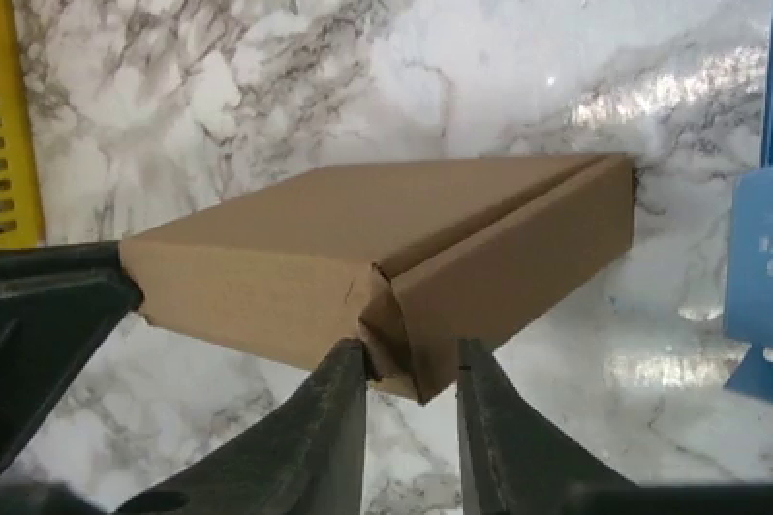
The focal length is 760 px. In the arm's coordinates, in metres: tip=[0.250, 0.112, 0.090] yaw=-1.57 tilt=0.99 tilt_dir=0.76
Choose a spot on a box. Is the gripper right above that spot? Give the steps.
Box: at (411, 258)
Spot straight below the gripper: (414, 352)
Offset right in the picture ≈ -0.004 m
Offset up in the picture ≈ 0.018 m
Picture right, in the arm's axes = (cos(yaw), sin(yaw)) = (cos(-1.57), sin(-1.57)) = (0.001, -1.000)
Picture up, in the arm's axes = (-sin(yaw), cos(yaw)) = (1.000, 0.001)
Move = offset right × picture right + offset up × picture up = -0.004 × (0.001, -1.000) + 0.018 × (1.000, 0.001) = (0.018, 0.004) m
Goal = tip + move = (0.250, 0.112) + (0.018, 0.004) = (0.268, 0.116) m
Length of the move = √(0.018² + 0.004²) = 0.018 m
Lined up (within 0.02 m)? 0.018 < 0.02, so yes
